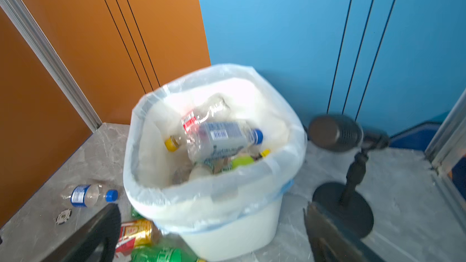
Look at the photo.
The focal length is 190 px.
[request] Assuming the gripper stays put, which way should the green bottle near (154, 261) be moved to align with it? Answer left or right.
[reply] Right
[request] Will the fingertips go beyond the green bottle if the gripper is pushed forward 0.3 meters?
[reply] Yes
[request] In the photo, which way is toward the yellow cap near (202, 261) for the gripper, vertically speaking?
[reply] Down
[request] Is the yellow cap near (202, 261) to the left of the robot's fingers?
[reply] Yes
